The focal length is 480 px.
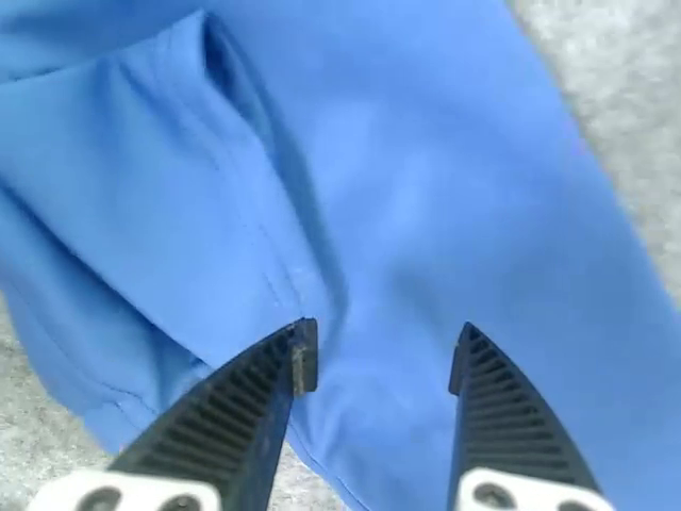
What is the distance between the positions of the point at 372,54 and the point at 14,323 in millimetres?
160

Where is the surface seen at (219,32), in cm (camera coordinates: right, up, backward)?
(-3.7, 6.3, -13.5)

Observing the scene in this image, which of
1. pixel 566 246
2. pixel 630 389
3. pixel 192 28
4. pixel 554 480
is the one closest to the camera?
pixel 554 480

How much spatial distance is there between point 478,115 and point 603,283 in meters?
0.078

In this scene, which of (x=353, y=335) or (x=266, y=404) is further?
(x=353, y=335)

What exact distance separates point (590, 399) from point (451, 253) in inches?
3.54

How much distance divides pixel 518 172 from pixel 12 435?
22.9 centimetres

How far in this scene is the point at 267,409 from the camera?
0.099 metres

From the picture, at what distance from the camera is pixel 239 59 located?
138 millimetres

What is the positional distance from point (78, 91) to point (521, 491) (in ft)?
0.476

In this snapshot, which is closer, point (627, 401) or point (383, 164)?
point (383, 164)

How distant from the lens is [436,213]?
15.9cm

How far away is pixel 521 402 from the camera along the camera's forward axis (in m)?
0.097

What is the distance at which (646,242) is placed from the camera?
163 millimetres

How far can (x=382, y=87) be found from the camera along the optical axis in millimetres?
141

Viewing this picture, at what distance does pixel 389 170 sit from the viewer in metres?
0.153

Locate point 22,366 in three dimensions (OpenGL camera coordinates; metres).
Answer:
(-0.129, -0.043, -0.188)

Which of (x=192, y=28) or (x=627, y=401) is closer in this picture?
(x=192, y=28)

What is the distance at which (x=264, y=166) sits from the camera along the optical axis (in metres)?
0.145

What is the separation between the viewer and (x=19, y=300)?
166 mm

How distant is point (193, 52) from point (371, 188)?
0.065 meters

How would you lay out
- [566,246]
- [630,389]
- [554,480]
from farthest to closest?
[630,389]
[566,246]
[554,480]

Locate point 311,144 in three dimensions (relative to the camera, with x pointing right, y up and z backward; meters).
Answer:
(-0.013, 0.035, -0.149)
